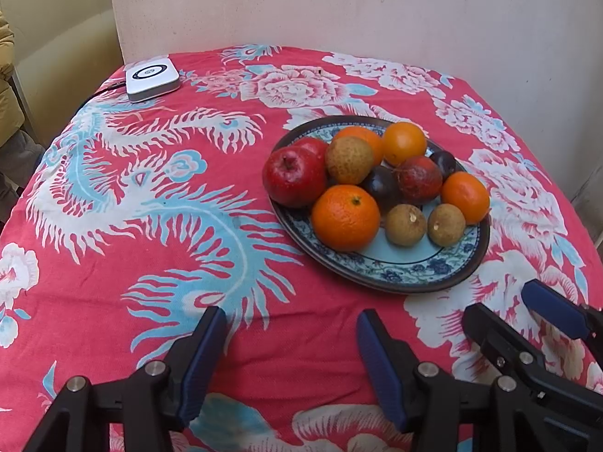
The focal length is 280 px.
If the reddish fruit at (417, 175) slid steadily rightward across the picture while the red apple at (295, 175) stayed put, would their side-to-side gap shrink at first? No.
An arrow drawn on the photo from the reddish fruit at (417, 175) to the red apple points which way horizontally, right or left? Left.
